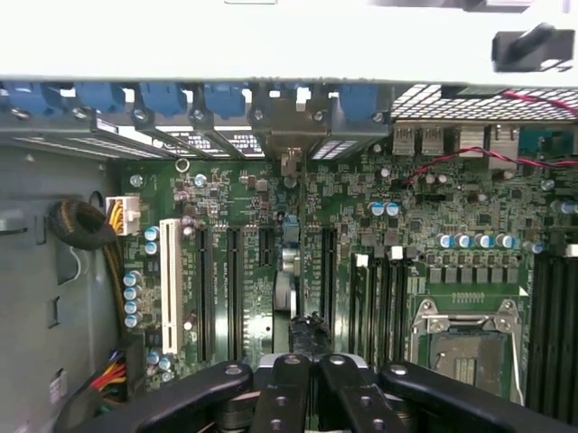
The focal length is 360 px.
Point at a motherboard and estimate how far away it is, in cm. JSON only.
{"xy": [408, 256], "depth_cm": 21.6}
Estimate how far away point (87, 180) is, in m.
0.204
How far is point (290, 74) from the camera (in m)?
0.081
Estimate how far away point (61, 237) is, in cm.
16.9
